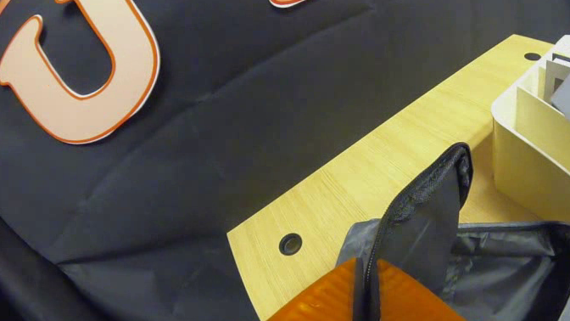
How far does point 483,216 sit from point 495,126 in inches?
8.54

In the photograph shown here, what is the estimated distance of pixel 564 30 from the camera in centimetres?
56.3

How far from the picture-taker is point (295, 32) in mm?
436

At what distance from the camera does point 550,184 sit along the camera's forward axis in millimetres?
246

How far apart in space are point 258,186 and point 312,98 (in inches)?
10.59

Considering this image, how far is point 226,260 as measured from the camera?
74.6cm

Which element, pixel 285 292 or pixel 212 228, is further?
pixel 212 228

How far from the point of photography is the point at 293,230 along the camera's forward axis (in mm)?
624

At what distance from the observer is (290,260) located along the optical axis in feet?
1.89

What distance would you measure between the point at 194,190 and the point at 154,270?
342 millimetres

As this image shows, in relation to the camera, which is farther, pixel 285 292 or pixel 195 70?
pixel 285 292

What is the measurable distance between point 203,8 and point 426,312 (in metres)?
0.47

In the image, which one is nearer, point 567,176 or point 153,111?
point 567,176

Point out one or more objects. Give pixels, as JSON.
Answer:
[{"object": "schoolbag", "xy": [488, 265]}, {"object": "bookshelf", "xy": [548, 154]}]

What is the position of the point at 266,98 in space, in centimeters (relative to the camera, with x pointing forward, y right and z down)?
(50.9, -3.9, -13.4)

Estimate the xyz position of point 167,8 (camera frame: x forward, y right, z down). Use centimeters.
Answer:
(32.7, -20.1, -25.2)

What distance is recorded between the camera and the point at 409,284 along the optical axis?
0.327 ft

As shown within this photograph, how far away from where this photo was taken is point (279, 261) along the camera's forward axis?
58.9 cm
